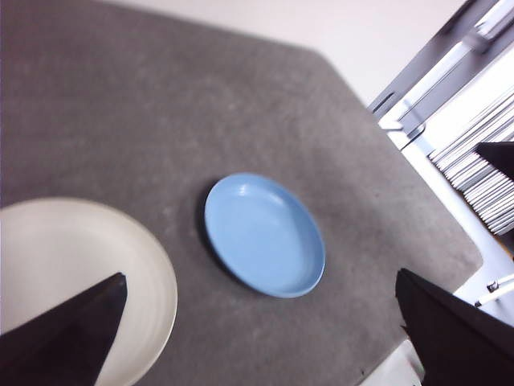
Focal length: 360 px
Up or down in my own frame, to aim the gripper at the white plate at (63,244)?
down

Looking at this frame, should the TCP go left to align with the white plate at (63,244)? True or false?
true

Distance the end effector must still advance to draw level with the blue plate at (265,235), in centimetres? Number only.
38

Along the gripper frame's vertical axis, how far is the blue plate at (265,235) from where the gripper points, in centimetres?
down by 17

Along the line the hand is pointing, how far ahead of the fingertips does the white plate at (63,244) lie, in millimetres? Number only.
230

